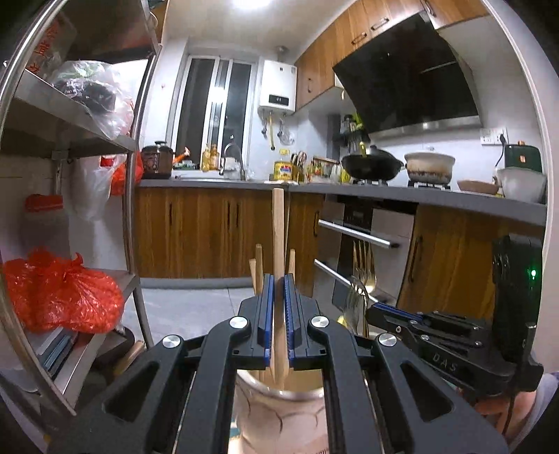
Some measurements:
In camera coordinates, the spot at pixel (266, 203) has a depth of 59.7in.
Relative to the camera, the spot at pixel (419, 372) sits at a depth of 1.8in.
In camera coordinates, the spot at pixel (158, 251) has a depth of 52.5in.
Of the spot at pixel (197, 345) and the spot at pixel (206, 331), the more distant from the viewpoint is the spot at pixel (206, 331).
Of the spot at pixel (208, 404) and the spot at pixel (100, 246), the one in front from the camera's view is the spot at pixel (208, 404).
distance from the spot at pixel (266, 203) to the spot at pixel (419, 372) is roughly 58.8in
